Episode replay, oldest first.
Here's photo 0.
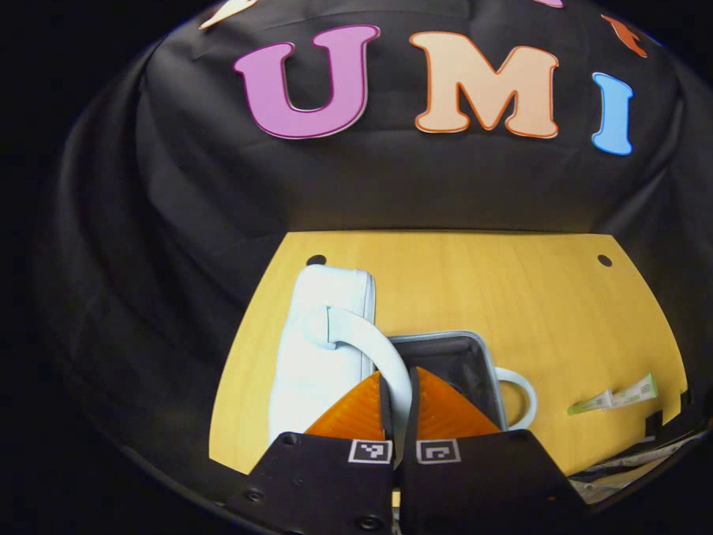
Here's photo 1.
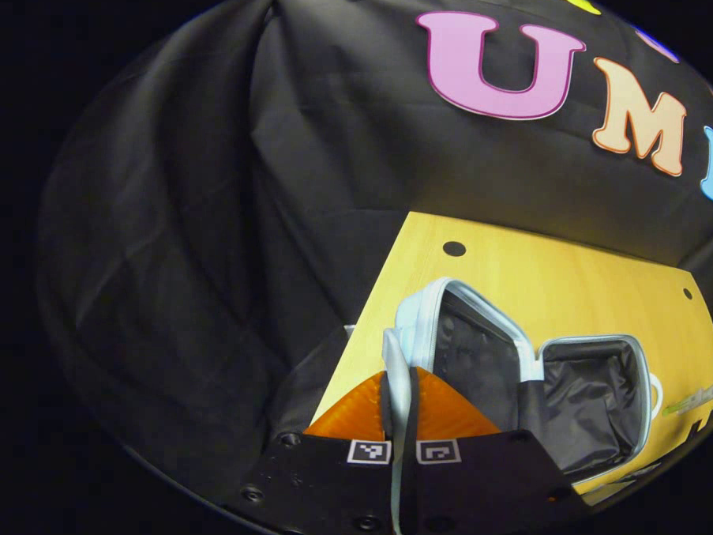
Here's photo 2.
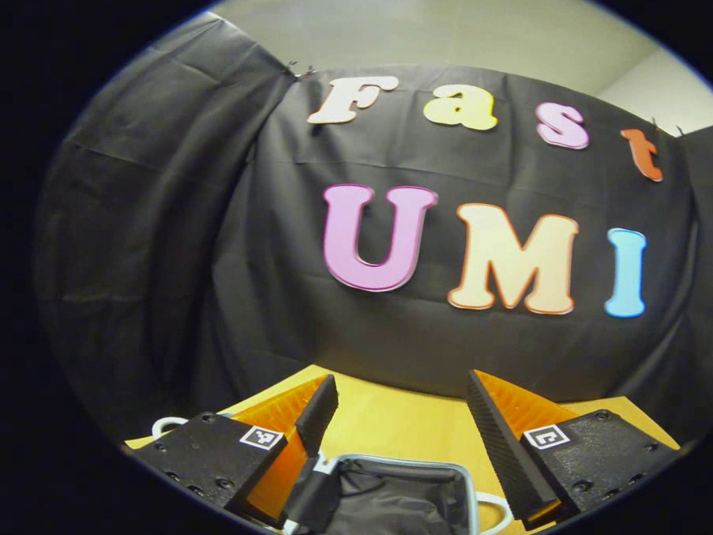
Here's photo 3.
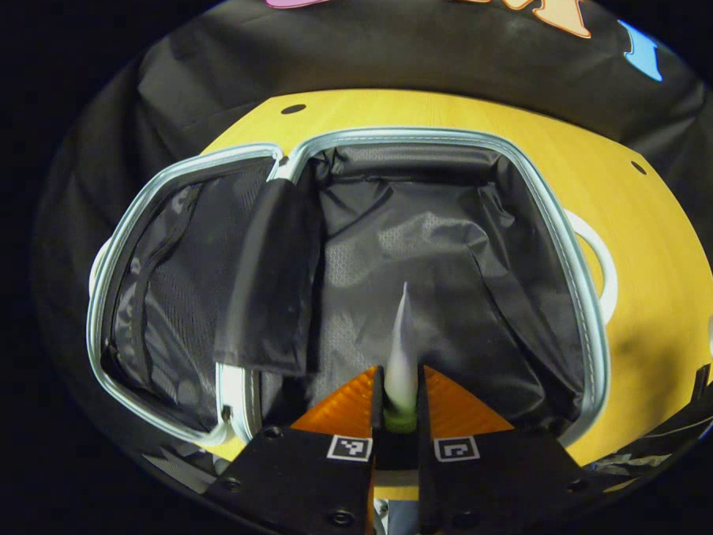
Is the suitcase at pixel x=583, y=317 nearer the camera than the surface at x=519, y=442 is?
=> No
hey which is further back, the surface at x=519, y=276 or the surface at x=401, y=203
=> The surface at x=401, y=203 is more distant.
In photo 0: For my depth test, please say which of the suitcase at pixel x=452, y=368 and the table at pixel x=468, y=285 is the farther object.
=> The table is deeper.
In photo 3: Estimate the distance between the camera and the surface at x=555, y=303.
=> Maybe 141 millimetres.
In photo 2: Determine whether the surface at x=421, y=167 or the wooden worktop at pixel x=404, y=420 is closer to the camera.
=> Should be the wooden worktop at pixel x=404, y=420.
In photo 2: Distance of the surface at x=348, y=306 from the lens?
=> Roughly 668 millimetres.
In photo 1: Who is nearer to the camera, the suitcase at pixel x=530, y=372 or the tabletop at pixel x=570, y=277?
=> I'd say the suitcase.
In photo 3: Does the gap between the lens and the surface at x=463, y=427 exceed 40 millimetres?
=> Yes
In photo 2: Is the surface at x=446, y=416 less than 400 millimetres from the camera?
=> No
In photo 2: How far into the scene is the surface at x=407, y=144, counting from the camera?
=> The surface at x=407, y=144 sits about 626 millimetres away.
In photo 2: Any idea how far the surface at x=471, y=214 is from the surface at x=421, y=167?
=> ~201 millimetres
